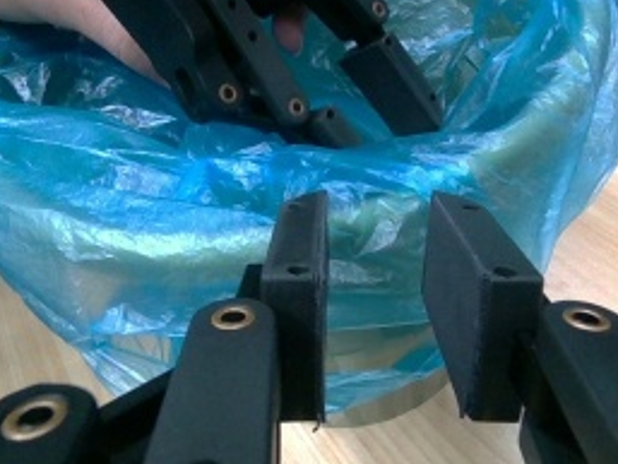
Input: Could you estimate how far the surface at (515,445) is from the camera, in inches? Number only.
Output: 10.2
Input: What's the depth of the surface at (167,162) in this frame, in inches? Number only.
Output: 6.0
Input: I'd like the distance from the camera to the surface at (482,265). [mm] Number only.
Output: 76
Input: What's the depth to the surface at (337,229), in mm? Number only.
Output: 125
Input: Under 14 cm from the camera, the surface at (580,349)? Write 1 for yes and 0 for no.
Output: 1
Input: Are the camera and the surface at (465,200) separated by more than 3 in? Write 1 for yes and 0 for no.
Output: 1
